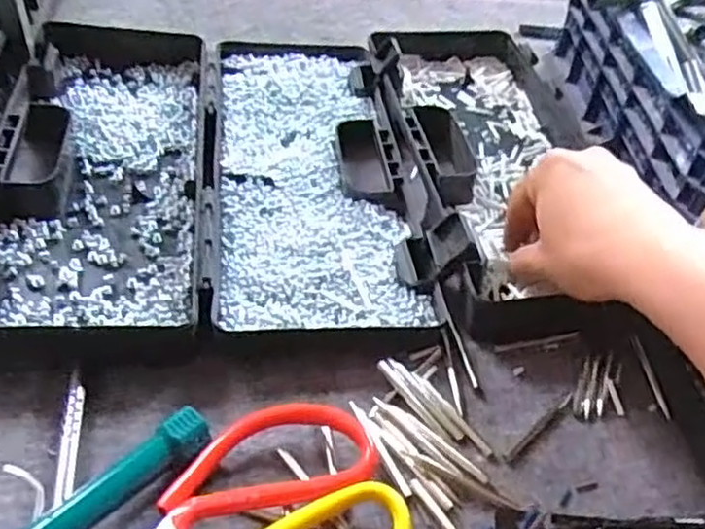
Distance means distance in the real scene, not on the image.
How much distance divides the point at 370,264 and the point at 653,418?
0.186m

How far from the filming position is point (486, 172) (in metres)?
0.547

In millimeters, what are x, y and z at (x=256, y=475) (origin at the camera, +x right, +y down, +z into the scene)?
(-48, 105, 358)

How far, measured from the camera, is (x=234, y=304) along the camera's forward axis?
16.53 inches

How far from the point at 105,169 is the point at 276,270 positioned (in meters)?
0.161

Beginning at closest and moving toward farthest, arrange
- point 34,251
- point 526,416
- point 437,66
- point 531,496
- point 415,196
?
point 531,496
point 526,416
point 34,251
point 415,196
point 437,66

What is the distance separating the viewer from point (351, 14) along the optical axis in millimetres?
743

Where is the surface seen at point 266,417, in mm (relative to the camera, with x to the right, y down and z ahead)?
(-44, 78, 368)

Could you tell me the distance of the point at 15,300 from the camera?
1.360 ft

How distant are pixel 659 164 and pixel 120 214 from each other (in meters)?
0.361

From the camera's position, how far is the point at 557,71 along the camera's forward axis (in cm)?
67.4

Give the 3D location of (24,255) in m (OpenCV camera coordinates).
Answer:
(-0.201, -0.006, 0.442)

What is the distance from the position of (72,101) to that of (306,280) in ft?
0.867

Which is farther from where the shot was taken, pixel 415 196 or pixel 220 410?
pixel 415 196

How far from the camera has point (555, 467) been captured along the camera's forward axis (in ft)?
1.229

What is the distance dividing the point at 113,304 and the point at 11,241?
0.274ft

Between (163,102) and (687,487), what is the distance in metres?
0.459

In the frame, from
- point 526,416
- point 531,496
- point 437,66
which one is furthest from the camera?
point 437,66

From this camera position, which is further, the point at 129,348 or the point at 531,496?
the point at 129,348

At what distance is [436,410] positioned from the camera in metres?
0.390

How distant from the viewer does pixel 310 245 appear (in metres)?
0.469

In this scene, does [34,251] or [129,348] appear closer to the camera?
[129,348]

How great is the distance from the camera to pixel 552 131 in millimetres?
589
